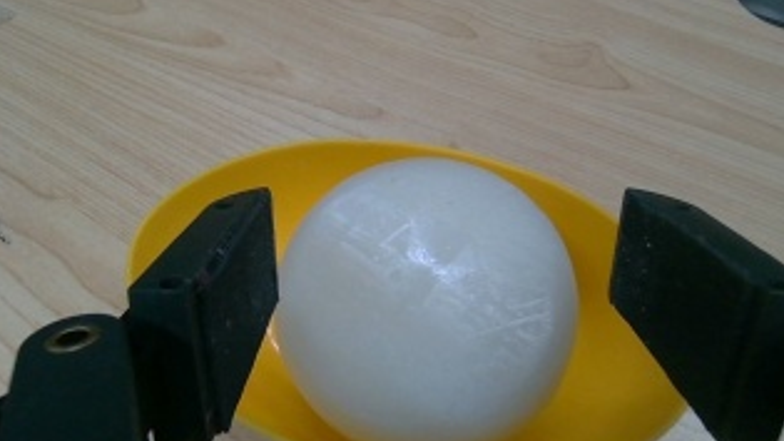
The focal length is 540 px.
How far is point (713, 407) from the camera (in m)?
0.075
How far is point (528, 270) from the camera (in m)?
0.111
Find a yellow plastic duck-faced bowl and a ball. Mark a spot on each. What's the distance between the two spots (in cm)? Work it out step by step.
Yellow plastic duck-faced bowl: at (616, 407), depth: about 11.1 cm
Ball: at (424, 325), depth: about 10.5 cm
Difference in the image plane: about 4.4 cm
Depth difference = 11.1 - 10.5 = 0.6 cm
Distance = sqrt(difference in the image plane^2 + depth difference^2) = sqrt(4.4^2 + 0.6^2) = 4.4 cm
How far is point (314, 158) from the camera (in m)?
0.145
